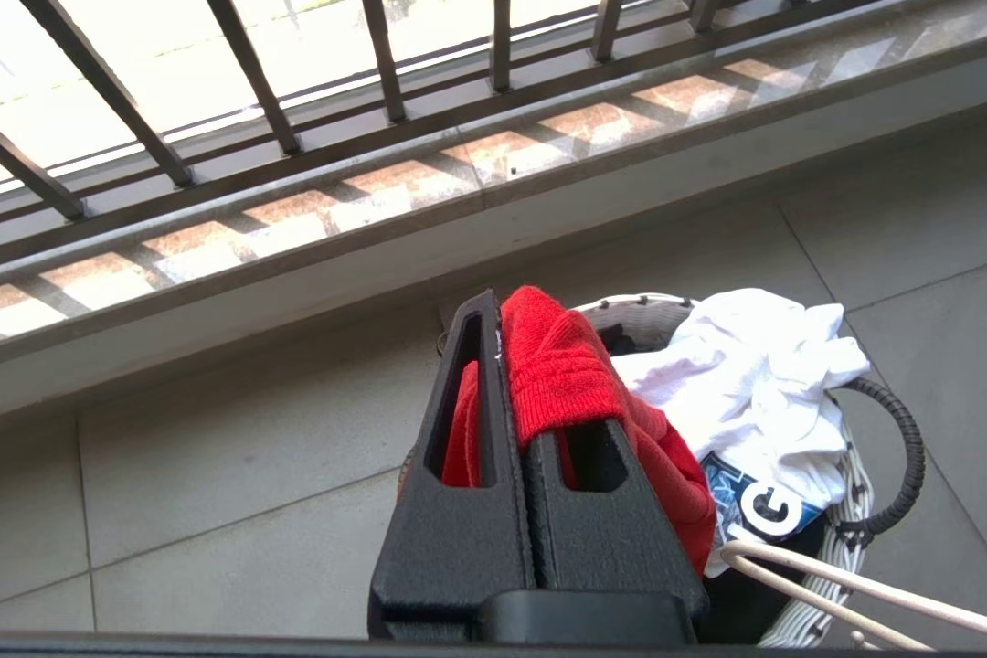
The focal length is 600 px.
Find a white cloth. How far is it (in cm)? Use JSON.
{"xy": [743, 371], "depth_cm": 53.5}
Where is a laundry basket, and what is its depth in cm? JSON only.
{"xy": [646, 313], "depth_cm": 59.2}
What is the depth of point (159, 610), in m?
0.826
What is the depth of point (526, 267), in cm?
91.5
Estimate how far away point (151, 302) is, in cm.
69.6
